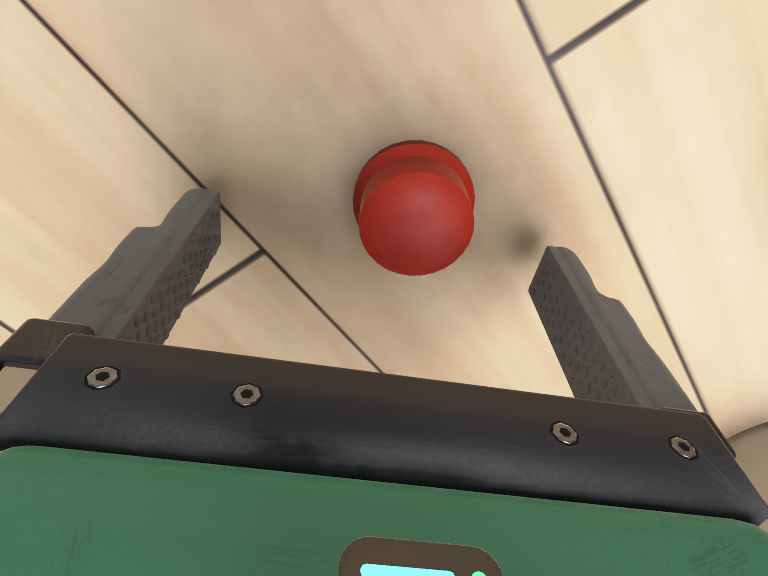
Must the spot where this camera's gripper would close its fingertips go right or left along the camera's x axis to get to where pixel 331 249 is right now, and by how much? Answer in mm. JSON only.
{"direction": "left", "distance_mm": 21}

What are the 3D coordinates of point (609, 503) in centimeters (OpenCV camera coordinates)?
(3.3, 3.1, 6.9)

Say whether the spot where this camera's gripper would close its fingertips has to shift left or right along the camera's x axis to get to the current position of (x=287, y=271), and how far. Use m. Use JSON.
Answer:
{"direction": "left", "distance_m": 0.039}

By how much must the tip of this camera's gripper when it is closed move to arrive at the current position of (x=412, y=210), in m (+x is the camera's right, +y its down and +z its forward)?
(0.009, -0.009, -0.017)

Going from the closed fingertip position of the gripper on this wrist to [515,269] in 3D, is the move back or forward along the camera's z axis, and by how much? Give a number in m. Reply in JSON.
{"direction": "forward", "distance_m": 0.027}

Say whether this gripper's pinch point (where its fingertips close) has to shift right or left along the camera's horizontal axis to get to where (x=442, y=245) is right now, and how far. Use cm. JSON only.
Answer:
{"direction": "right", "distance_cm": 1.9}

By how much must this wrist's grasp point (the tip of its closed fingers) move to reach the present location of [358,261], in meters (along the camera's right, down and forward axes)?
(-0.010, 0.005, 0.025)

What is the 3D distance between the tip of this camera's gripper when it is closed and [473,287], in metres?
0.051

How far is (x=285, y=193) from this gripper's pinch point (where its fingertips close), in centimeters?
4.2

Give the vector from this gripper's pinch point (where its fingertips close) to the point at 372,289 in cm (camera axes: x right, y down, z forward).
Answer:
(-0.5, 1.6, 3.2)

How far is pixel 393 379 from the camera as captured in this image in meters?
0.079

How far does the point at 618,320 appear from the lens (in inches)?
5.12

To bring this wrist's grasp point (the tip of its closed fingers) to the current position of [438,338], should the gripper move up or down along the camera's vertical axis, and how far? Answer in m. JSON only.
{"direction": "down", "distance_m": 0.038}

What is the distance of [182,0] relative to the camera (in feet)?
0.452

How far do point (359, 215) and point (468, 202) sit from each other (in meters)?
0.036

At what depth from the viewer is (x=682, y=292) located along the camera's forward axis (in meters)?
0.197

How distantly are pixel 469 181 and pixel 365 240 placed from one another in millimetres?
42

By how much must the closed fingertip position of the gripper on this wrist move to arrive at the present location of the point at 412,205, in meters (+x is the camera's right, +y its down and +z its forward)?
(0.009, -0.010, -0.018)

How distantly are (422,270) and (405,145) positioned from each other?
0.042 meters

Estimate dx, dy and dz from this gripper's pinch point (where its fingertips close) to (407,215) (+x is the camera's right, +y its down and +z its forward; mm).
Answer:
(7, -8, -16)
